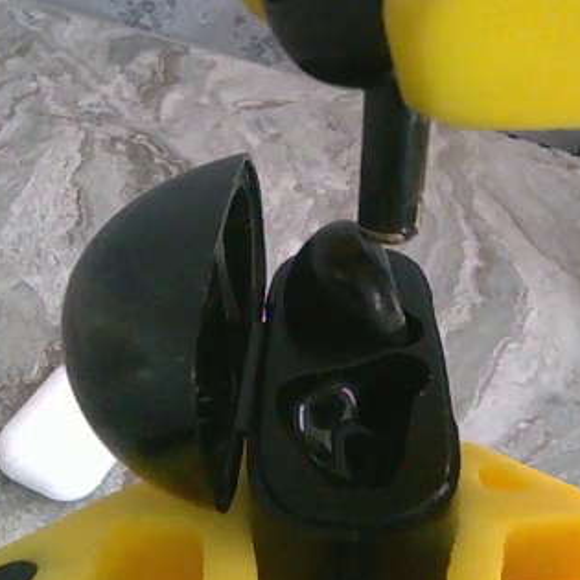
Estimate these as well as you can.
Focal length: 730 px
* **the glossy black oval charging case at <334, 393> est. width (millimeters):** 45
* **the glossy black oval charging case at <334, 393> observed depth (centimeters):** 7.3
